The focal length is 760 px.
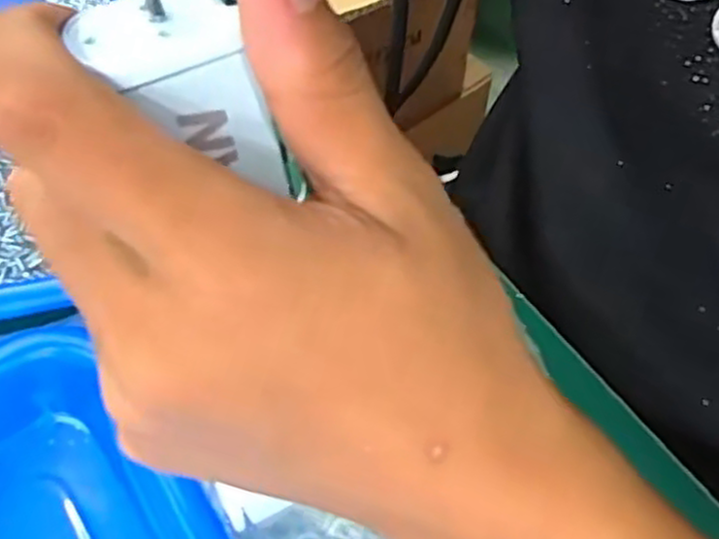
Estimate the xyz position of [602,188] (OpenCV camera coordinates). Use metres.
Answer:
(0.086, -0.029, 0.269)

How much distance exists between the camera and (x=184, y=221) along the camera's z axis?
12.4 centimetres

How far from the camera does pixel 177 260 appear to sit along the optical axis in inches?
4.96

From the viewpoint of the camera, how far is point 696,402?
0.249m

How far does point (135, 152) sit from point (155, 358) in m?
0.036

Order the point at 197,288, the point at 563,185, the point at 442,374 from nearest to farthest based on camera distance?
the point at 197,288, the point at 442,374, the point at 563,185

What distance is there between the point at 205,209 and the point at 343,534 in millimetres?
142

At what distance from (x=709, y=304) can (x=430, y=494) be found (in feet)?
0.413

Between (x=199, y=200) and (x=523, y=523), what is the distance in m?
0.090

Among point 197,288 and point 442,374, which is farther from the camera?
point 442,374

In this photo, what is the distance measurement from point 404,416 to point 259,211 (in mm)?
50

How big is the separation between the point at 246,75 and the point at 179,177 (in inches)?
1.12

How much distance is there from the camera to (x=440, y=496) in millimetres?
157

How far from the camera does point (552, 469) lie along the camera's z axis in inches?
6.21

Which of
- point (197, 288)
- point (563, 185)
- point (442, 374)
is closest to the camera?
point (197, 288)

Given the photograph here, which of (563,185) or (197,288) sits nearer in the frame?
(197,288)

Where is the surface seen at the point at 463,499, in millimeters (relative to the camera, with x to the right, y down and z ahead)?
(21, 45, 157)

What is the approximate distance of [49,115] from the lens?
120 millimetres

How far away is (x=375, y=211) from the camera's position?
0.145 metres

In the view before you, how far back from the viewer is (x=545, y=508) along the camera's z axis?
15.6 centimetres

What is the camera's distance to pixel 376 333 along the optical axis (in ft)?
0.467

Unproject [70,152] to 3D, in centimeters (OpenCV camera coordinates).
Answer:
(-4.6, -1.9, 12.1)
